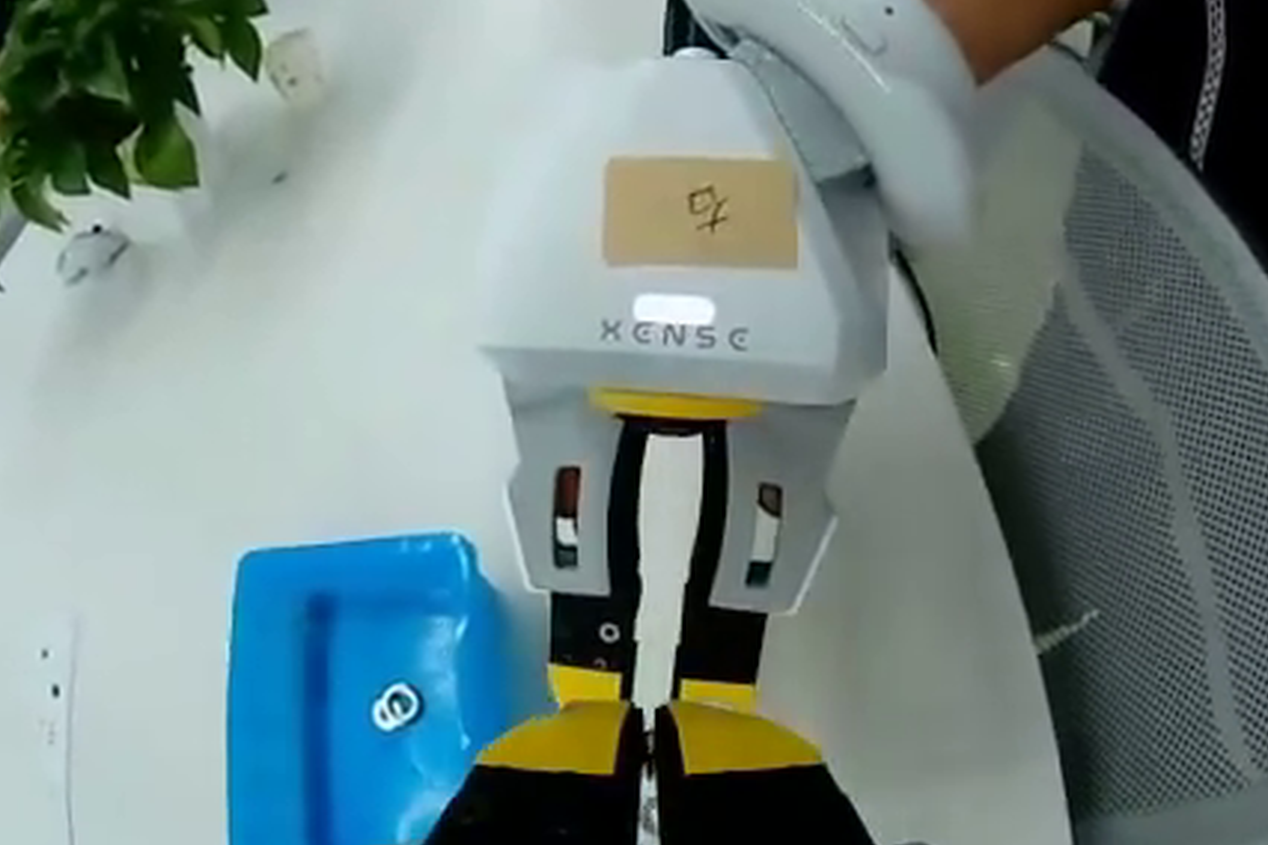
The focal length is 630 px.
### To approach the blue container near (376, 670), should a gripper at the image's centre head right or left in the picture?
Left

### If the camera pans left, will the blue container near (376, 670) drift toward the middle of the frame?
Yes

